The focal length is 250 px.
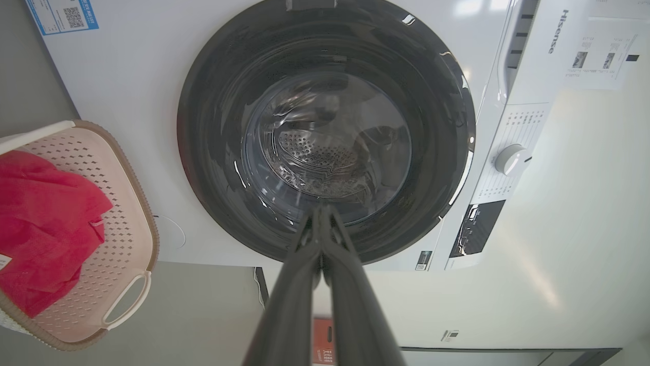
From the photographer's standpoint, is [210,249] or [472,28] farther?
[210,249]

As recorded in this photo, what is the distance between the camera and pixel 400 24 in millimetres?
308

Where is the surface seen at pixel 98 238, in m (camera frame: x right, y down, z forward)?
(-0.407, 0.099, 0.433)

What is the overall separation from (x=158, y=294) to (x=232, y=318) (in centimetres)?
57.5

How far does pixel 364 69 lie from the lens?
0.358m

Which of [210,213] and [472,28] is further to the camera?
[210,213]

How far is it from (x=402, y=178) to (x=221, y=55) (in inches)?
13.91

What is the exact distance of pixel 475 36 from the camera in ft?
1.097

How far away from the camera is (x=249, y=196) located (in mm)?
482

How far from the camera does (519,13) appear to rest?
1.044 feet

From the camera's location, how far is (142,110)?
0.418m

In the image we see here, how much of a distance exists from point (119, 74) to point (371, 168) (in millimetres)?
458

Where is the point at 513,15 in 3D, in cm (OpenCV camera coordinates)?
(25.5, -22.6, 31.9)

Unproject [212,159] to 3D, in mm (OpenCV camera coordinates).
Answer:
(-198, -42, 434)

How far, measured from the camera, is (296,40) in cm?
33.0

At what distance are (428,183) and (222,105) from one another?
14.48 inches

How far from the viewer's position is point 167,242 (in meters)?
0.598

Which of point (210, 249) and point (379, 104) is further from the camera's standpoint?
point (210, 249)

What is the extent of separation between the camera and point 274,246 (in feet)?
1.733

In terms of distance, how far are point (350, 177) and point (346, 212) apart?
0.074 m

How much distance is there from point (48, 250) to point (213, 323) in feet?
2.635
